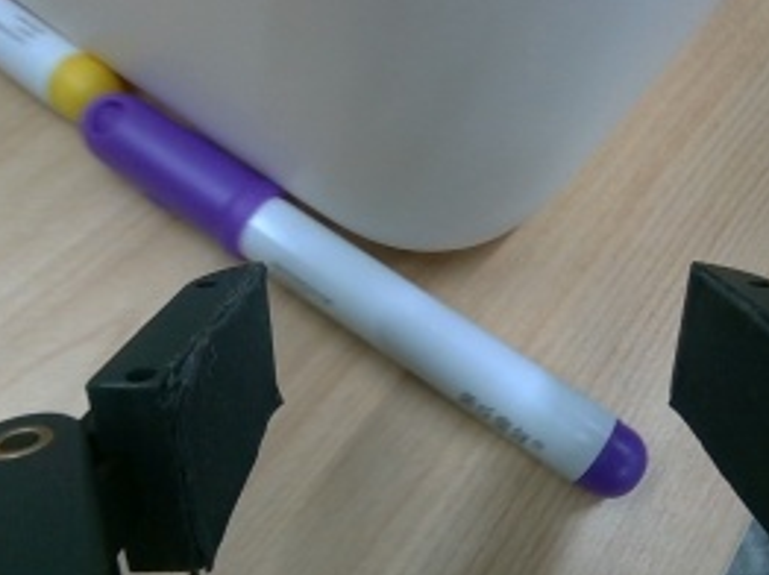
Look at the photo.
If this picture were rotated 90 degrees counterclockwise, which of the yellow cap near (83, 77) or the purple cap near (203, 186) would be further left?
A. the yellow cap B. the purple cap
A
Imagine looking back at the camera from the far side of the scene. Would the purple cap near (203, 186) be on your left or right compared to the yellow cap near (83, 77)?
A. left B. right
A
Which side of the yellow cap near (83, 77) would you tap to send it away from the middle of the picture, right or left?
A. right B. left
A
